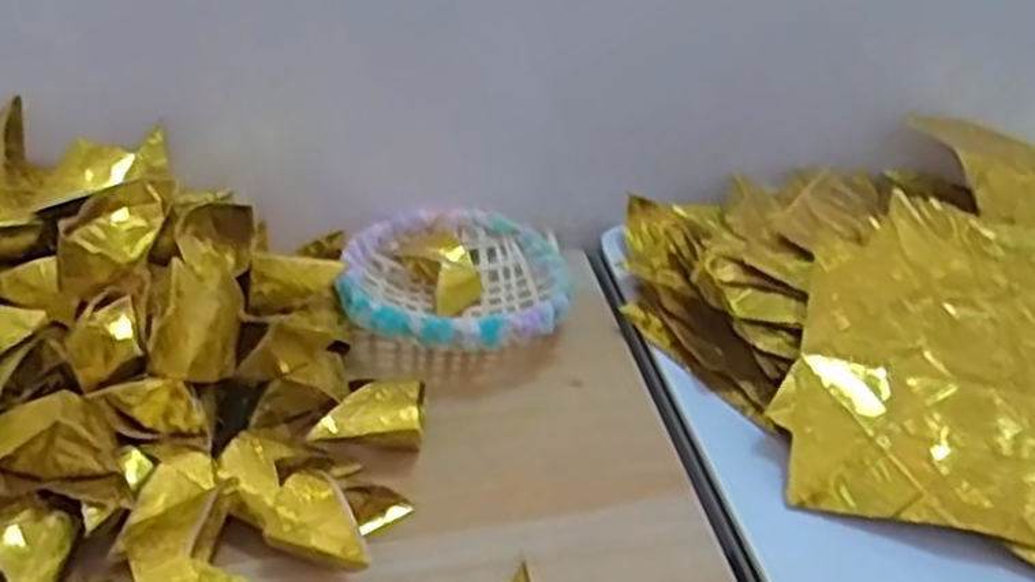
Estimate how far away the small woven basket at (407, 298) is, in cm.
53.1
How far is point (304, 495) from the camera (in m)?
0.39
